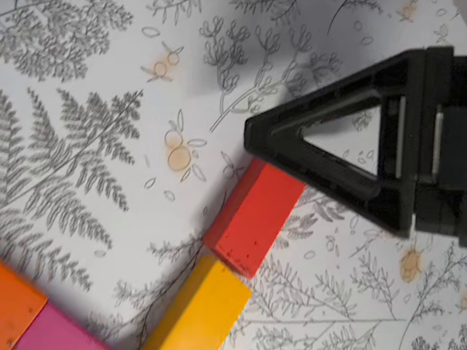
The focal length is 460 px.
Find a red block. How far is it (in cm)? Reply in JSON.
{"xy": [256, 211], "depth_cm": 23.8}
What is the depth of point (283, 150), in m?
0.21
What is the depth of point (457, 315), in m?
0.34
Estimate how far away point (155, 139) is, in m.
0.23
